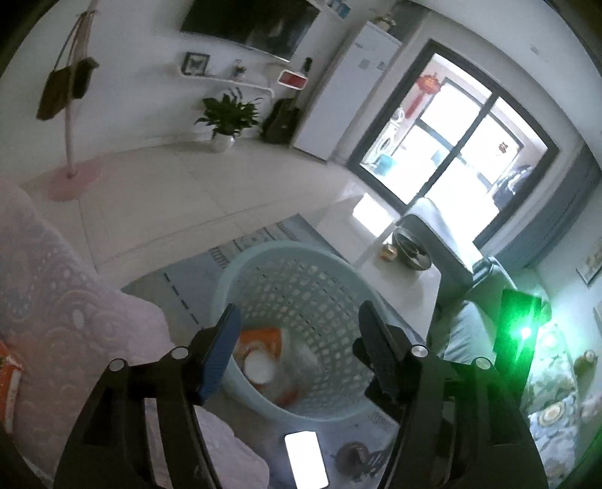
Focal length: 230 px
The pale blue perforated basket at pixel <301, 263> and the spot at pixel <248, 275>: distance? Approx. 0.087 m
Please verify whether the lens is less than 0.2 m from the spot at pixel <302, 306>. No
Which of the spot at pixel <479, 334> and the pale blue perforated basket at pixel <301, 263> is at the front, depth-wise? The pale blue perforated basket at pixel <301, 263>
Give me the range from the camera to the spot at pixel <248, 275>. Approx. 0.294 m
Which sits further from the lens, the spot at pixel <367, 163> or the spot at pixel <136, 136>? The spot at pixel <367, 163>
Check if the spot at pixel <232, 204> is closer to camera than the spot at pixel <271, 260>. No
